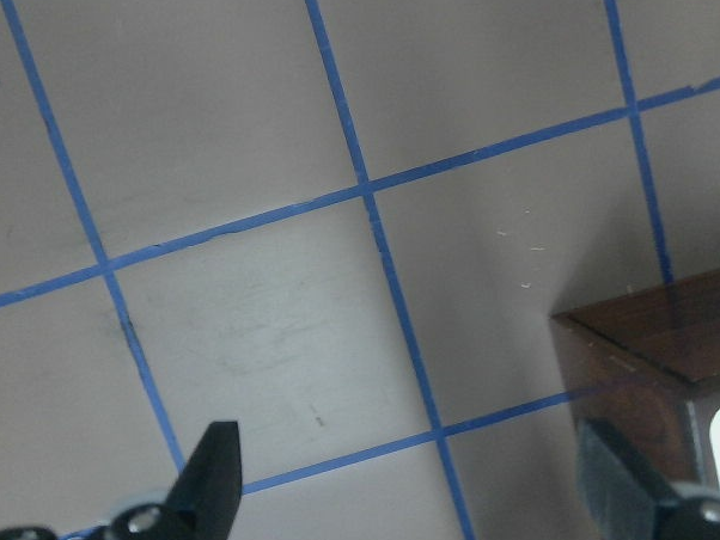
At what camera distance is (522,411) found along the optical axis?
0.51m

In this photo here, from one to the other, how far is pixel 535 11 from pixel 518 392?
338 mm

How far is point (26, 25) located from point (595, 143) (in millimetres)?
505

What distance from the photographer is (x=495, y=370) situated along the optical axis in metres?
0.51

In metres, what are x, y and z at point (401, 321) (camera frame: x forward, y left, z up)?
(0.502, -0.037, -0.047)

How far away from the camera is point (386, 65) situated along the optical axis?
479 mm

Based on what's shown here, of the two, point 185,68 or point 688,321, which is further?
point 185,68

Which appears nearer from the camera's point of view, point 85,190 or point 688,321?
point 688,321

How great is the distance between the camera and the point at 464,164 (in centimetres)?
48.7

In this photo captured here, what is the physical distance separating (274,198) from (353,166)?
75mm

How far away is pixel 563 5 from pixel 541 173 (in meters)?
0.14

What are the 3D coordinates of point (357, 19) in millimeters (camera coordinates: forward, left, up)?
(475, 3, 215)

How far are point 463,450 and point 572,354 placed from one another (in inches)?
5.30

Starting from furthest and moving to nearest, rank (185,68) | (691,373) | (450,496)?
1. (450,496)
2. (185,68)
3. (691,373)

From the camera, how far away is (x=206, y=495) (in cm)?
10.6

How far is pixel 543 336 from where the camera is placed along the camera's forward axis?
19.90 inches

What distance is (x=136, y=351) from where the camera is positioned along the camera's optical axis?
504mm

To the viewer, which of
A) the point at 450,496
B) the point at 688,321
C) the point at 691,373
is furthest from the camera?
the point at 450,496

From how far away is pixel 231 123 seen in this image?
484 millimetres

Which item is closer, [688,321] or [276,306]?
[688,321]

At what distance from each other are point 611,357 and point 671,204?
6.84 inches

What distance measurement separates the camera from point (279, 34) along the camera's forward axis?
47.6cm

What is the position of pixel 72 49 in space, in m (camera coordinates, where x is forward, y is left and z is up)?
(0.478, 0.249, 0.191)
